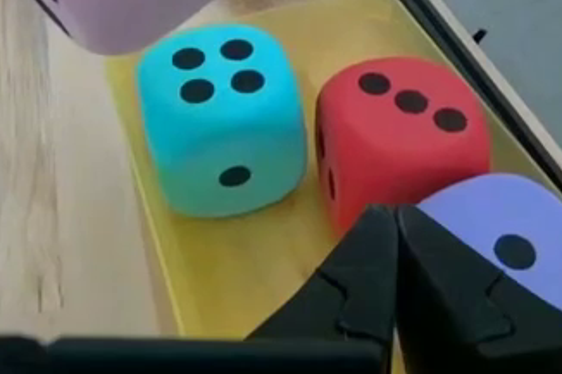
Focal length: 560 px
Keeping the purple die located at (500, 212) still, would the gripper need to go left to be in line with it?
No.
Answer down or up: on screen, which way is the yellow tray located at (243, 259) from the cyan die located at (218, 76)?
Down.
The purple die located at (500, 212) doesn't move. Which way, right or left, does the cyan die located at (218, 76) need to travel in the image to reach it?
Right.
